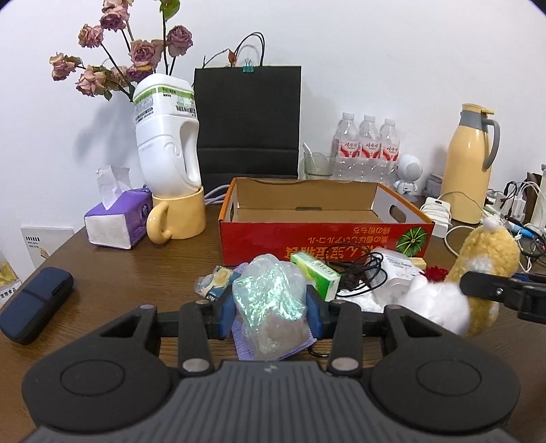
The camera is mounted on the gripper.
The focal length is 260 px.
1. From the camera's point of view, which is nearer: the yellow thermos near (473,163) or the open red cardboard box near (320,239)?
the open red cardboard box
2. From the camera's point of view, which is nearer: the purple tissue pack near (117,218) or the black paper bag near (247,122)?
the purple tissue pack
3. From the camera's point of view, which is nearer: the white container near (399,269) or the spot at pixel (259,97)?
the white container near (399,269)
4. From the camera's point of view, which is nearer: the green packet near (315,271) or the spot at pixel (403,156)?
the green packet near (315,271)
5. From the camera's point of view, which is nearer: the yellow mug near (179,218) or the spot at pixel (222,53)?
the yellow mug near (179,218)
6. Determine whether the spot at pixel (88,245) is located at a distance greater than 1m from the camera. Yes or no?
no
